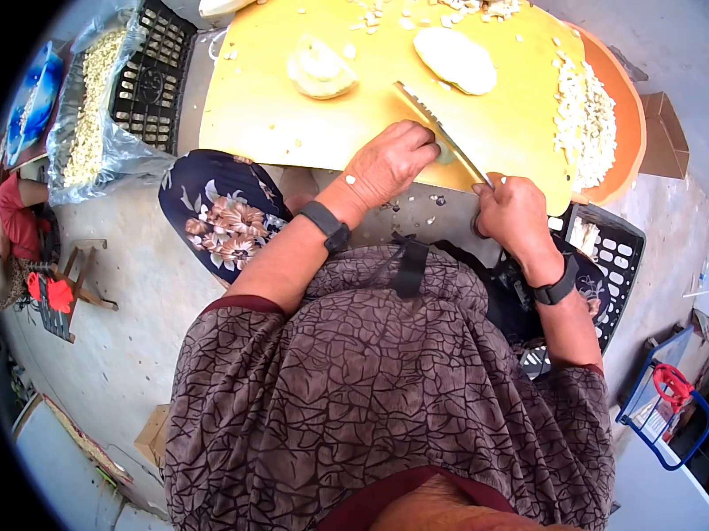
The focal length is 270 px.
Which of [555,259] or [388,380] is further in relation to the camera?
[555,259]

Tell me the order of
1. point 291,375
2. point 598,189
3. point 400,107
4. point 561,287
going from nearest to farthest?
point 291,375 < point 561,287 < point 400,107 < point 598,189

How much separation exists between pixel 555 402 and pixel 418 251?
0.904 ft

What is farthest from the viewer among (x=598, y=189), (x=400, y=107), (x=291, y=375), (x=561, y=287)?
(x=598, y=189)

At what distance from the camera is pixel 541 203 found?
0.239 metres

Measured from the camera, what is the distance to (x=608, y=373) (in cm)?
93.4

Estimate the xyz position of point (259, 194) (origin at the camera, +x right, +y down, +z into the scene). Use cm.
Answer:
(-12.5, -9.1, 33.0)

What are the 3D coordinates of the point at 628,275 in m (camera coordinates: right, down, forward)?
(0.779, 0.024, 0.483)

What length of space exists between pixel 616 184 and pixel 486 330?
726 mm

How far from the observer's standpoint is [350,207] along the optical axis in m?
0.313

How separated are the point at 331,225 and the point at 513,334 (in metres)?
0.307

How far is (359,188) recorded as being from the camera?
313mm

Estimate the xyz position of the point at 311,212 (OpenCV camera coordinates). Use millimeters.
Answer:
(-50, -60, 305)

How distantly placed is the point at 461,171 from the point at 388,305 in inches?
8.84

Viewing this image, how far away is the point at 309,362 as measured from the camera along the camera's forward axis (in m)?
0.203

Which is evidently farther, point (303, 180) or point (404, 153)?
point (303, 180)

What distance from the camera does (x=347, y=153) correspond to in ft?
1.109

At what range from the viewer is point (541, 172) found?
341mm

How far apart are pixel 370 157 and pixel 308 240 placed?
0.386 ft

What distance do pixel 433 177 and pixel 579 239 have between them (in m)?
0.651

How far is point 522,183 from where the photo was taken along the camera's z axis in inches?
9.01

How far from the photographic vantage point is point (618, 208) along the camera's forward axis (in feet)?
2.132
